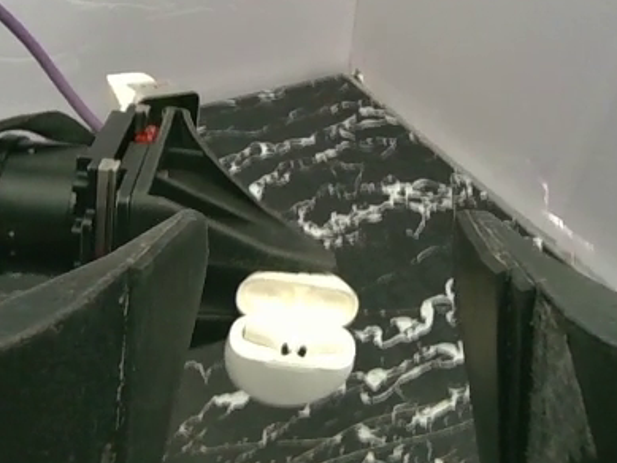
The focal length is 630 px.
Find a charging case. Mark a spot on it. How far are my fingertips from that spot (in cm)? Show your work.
Where the fingertips would meet: at (328, 220), depth: about 14.9 cm
Charging case: at (289, 351), depth: about 23.0 cm
Forward = object depth - fingertip depth = 23.0 - 14.9 = 8.1 cm
Right of the fingertips: about -1.9 cm
Down from the fingertips: about 5.7 cm
Straight-line distance = sqrt(forward^2 + right^2 + down^2) = sqrt(8.1^2 + (-1.9)^2 + 5.7^2) = 10.1 cm
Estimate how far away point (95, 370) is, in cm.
8.5
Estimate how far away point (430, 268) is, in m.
0.601
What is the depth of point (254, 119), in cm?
76.9
